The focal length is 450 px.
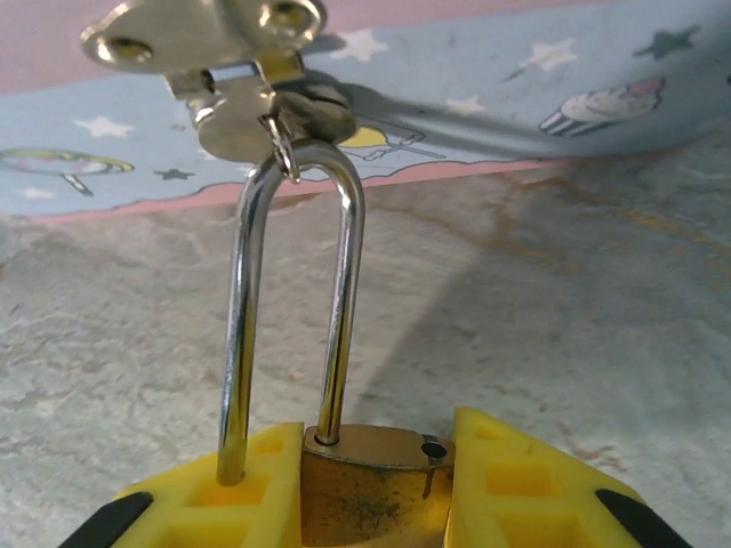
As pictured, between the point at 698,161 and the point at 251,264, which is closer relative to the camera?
the point at 251,264

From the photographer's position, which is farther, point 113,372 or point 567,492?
point 113,372

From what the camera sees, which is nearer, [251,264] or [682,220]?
[251,264]

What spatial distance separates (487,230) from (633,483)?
61 millimetres

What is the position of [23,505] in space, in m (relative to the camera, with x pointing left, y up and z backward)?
(0.086, -0.057, -0.110)

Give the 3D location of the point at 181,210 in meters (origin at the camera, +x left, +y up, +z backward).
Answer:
(0.046, 0.016, -0.110)

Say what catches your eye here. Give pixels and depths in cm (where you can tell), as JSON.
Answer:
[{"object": "padlock", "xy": [368, 497], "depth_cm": 7.4}, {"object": "tin", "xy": [491, 97]}]

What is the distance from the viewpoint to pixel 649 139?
0.303ft

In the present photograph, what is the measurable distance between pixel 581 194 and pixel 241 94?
7.5cm

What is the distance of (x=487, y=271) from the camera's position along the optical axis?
99mm

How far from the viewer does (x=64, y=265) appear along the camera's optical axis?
113 millimetres

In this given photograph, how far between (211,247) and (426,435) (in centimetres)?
6.6

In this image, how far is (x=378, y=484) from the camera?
0.242ft

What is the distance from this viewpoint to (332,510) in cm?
7.6

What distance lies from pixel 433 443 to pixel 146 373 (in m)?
0.07

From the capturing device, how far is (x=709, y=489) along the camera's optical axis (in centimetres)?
9.0

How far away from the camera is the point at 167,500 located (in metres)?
0.06

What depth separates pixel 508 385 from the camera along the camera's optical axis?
97 mm
